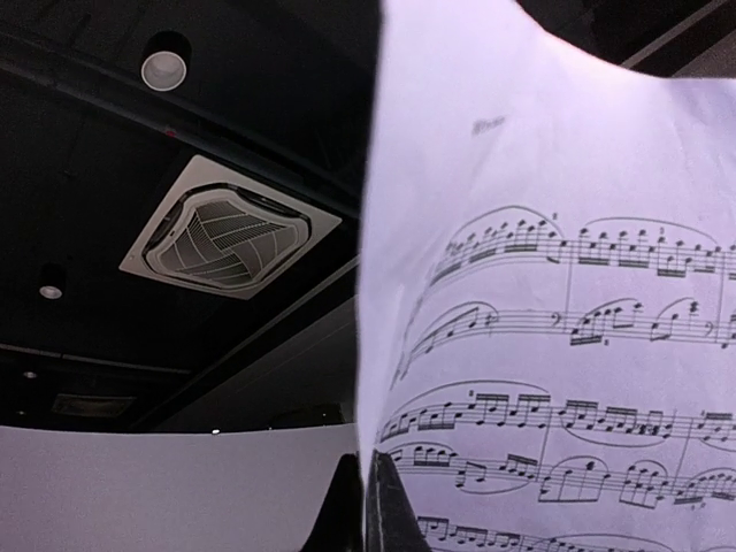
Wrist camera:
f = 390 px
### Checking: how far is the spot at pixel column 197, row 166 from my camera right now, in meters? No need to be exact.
around 1.54 m

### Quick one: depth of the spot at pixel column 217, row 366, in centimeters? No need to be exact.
around 319 cm

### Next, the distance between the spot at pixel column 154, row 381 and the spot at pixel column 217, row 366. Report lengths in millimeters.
around 683 mm

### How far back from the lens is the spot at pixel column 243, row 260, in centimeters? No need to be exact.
around 216 cm

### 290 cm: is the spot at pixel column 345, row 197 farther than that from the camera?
no

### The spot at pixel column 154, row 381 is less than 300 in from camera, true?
yes

